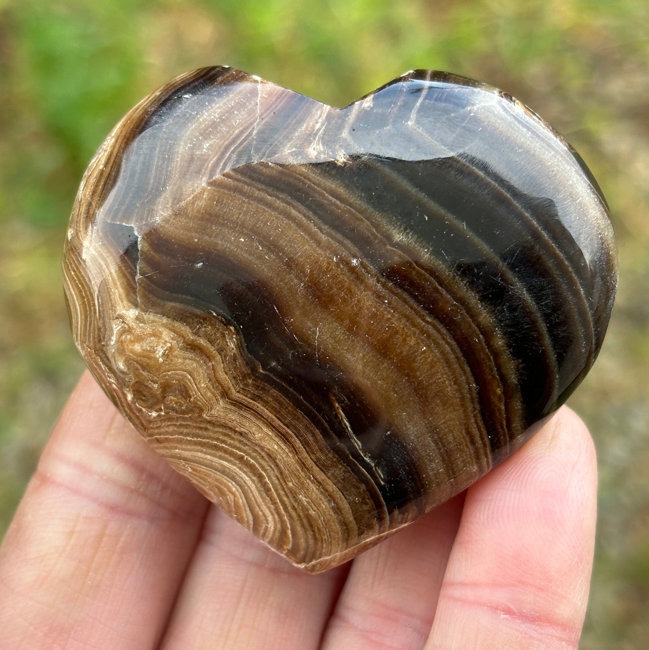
Query: Can the hand, opened 4 centimetres, get around the chocolate calcite heart?
Result: No.
Query: I'd like the distance from the camera to the chocolate calcite heart.
Result: About 12 centimetres.
